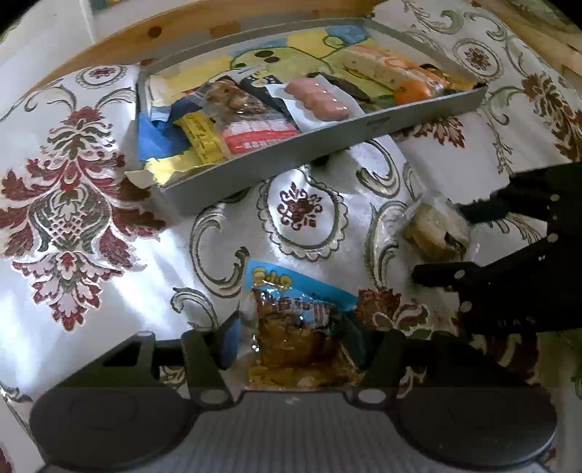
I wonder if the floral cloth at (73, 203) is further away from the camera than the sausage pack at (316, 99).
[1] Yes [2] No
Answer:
2
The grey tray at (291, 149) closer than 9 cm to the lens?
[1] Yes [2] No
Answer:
2
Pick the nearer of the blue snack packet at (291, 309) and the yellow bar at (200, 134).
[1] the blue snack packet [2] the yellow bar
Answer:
1
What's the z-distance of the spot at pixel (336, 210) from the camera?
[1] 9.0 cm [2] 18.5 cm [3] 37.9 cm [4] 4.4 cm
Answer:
2
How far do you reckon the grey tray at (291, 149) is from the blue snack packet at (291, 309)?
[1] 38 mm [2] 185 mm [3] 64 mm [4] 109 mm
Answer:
4
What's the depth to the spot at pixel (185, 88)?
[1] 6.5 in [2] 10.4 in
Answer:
2
